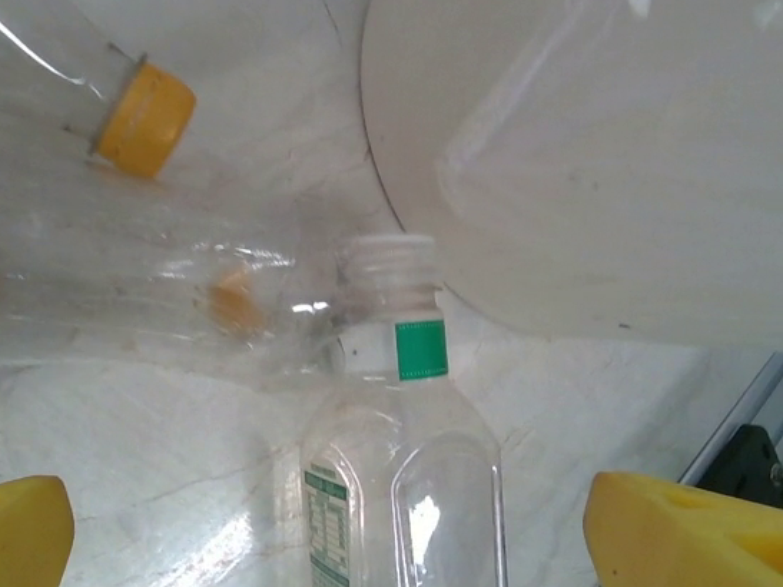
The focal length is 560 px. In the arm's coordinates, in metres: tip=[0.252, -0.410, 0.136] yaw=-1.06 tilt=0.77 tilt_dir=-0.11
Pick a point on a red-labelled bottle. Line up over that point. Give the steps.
Red-labelled bottle: pixel (59, 282)
Going straight down, the gripper lands at: (165, 440)
Offset right in the picture ≈ -0.038 m
Offset up in the picture ≈ 0.045 m
Picture right, in the arm's axes = (cos(yaw), sin(yaw)) = (cos(-1.06), sin(-1.06)) = (0.489, -0.872)
Picture up, in the arm's axes = (-sin(yaw), cos(yaw)) = (0.872, 0.489)
Move = offset right · picture right + offset up · picture up = -0.038 · (0.489, -0.872) + 0.045 · (0.872, 0.489) = (0.021, 0.055) m
New position = tip + move = (0.252, -0.410) + (0.021, 0.055) = (0.273, -0.355) m
Length of the move = √(0.021² + 0.055²) = 0.059 m
Lined up to begin with (within 0.02 m)? 0.059 ≥ 0.02, so no
